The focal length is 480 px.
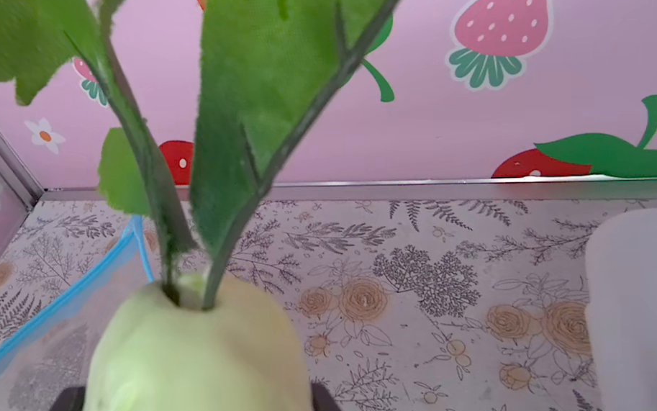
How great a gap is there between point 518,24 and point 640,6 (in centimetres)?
7.4

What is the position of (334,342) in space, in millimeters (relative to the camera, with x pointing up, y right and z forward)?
(-106, -1, 440)

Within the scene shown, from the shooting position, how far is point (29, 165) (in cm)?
65.6

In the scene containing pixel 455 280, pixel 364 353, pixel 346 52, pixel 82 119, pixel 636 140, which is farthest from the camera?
pixel 82 119

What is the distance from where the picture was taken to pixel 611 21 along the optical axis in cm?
41.8

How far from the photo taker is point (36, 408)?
0.442m

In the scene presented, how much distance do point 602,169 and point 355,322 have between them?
0.259 m

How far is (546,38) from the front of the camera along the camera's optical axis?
1.420 ft

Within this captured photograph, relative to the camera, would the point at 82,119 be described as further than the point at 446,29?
Yes

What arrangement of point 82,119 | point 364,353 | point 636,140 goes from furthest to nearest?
point 82,119 > point 636,140 > point 364,353

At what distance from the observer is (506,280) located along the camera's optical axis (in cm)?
45.1

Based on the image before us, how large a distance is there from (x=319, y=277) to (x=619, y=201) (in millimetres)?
253

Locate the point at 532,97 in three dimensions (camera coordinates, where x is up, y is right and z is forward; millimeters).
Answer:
(91, 167, 472)

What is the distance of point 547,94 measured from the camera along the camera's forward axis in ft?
1.534

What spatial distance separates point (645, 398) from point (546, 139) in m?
0.263

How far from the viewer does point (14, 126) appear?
60.3 centimetres

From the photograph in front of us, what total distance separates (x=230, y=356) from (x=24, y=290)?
597 millimetres

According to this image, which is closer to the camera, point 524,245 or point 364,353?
point 364,353

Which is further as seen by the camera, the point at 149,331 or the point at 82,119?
the point at 82,119

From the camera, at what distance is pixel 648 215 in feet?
1.111

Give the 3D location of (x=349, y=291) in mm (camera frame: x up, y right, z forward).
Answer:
(-70, 12, 469)

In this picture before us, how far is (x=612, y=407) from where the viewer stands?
0.918 feet

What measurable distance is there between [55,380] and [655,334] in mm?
484
